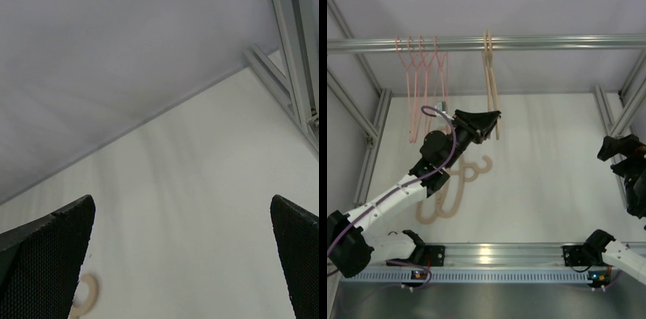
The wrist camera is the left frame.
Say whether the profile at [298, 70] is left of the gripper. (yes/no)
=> No.
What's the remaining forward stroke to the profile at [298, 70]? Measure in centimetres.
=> The profile at [298, 70] is 28.3 centimeters ahead.
